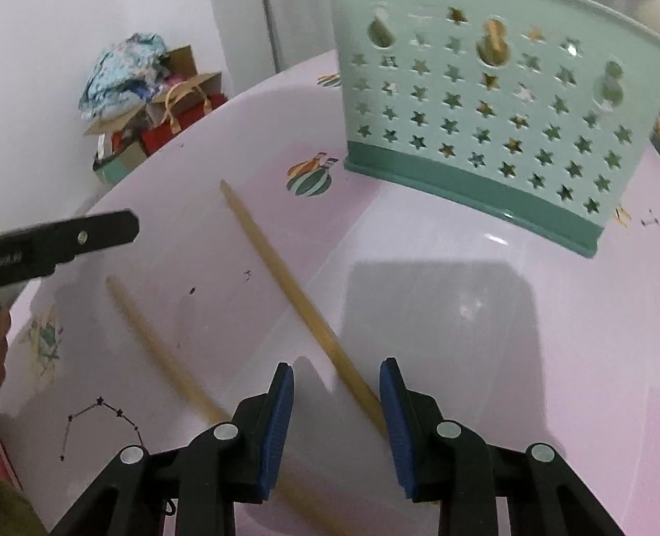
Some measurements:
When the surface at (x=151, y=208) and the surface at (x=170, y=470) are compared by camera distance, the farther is the surface at (x=151, y=208).
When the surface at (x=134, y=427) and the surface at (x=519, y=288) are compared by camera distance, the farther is the surface at (x=519, y=288).
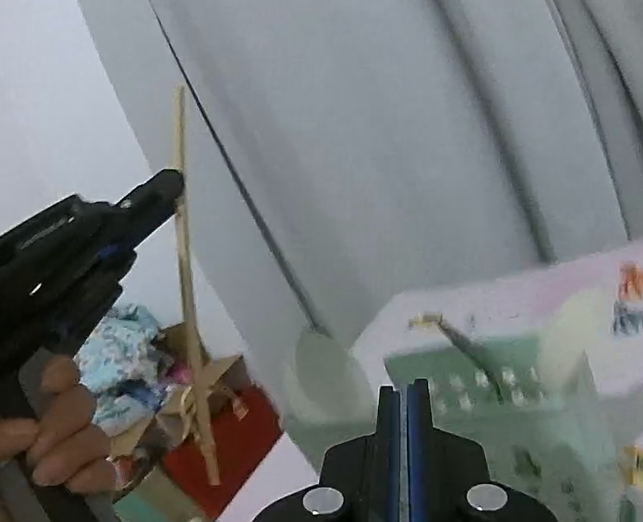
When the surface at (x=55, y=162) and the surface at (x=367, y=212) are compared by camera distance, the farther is the surface at (x=55, y=162).
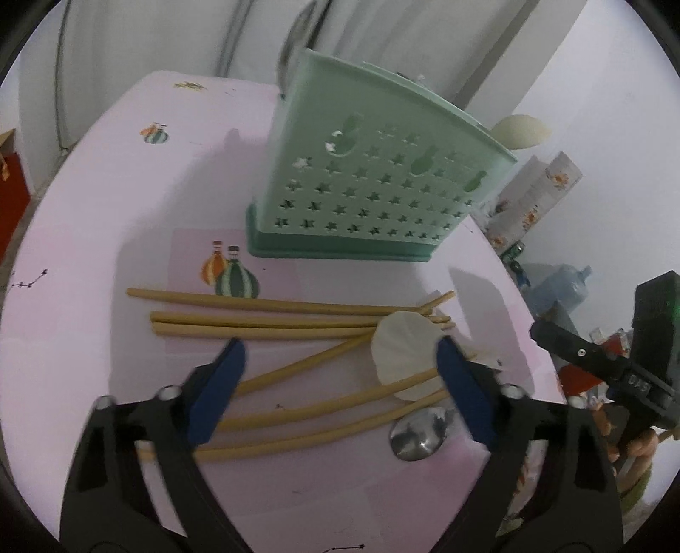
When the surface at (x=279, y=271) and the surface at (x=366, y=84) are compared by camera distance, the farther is the surface at (x=279, y=271).
